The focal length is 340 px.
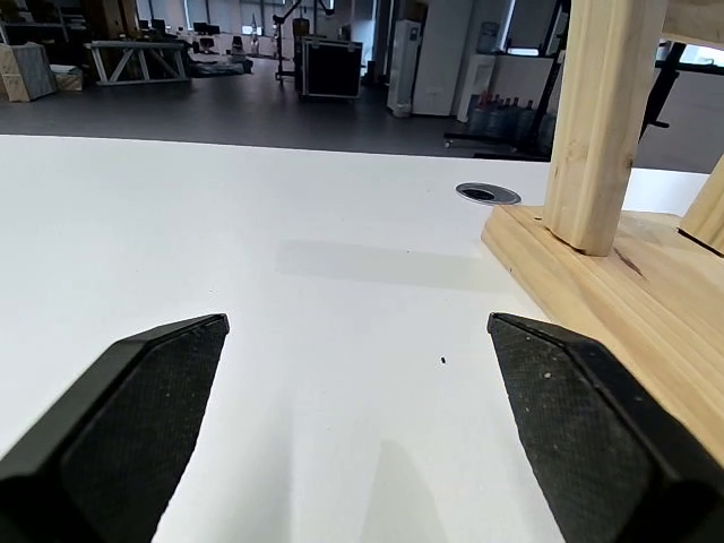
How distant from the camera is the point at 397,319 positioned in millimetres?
175

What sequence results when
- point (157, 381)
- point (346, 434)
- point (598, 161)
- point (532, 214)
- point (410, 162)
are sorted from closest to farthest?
point (157, 381) < point (346, 434) < point (598, 161) < point (532, 214) < point (410, 162)

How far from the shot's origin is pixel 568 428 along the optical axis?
0.064 meters

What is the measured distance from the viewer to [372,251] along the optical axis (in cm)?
22.8

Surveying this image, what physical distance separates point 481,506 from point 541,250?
0.142m

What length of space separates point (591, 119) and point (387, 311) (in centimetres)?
13.6

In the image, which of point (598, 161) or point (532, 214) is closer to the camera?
point (598, 161)

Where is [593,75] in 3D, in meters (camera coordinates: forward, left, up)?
(0.160, -0.108, 0.103)

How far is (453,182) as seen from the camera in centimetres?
34.6

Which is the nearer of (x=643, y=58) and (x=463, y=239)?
(x=643, y=58)

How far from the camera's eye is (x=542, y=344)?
0.073 m

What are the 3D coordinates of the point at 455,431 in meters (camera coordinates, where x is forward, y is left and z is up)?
(0.127, -0.035, -0.050)

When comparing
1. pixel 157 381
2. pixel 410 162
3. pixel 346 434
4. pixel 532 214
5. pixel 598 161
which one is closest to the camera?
pixel 157 381

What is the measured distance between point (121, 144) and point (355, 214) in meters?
0.273

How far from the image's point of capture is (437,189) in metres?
0.327

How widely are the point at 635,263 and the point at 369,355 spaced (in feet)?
0.515

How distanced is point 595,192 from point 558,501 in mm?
165

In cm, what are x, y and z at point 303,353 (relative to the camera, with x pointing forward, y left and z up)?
(15.2, 2.6, -2.6)

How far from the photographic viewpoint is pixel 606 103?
0.515 ft

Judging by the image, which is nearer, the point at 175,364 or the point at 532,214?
the point at 175,364

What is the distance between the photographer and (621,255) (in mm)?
195

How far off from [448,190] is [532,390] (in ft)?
0.929

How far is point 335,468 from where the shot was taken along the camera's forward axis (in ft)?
0.370
